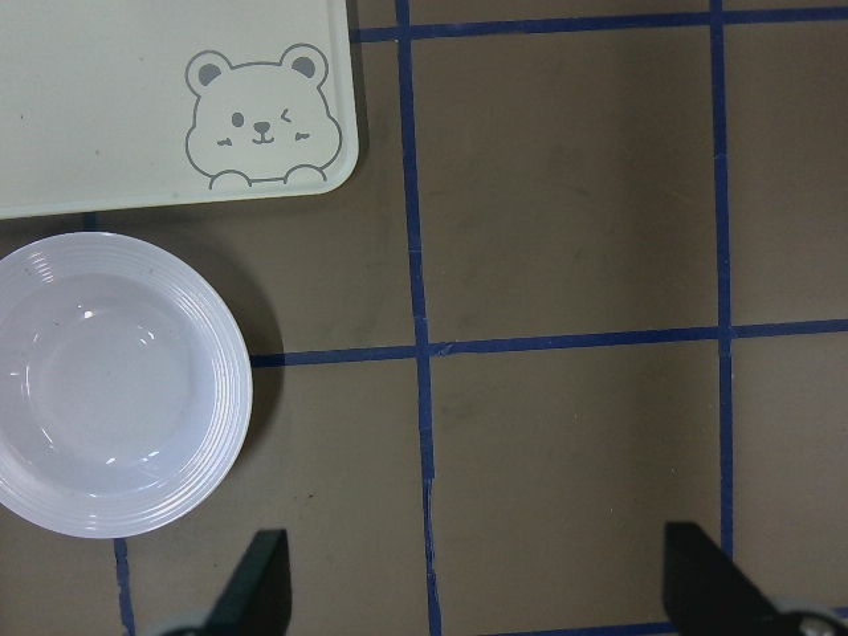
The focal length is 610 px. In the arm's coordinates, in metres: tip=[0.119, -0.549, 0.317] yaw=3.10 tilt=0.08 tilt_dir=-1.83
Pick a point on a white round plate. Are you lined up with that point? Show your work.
White round plate: at (127, 390)
Where the gripper would land: (437, 384)
Gap right in the image ≈ -0.238 m
Gap up in the image ≈ 0.001 m
Image right, in the arm's axes = (cos(yaw), sin(yaw)) = (cos(3.10), sin(3.10)) = (-0.999, 0.042)
Image up, in the arm's axes = (-sin(yaw), cos(yaw)) = (-0.042, -0.999)
Move = gap right × image right + gap up × image up = -0.238 × (-0.999, 0.042) + 0.001 × (-0.042, -0.999) = (0.238, -0.011) m
Target = tip + move = (0.119, -0.549) + (0.238, -0.011) = (0.357, -0.560) m
Distance to move = √(0.238² + (-0.011)²) = 0.238 m
Lined up (within 0.02 m)? 0.238 ≥ 0.02, so no
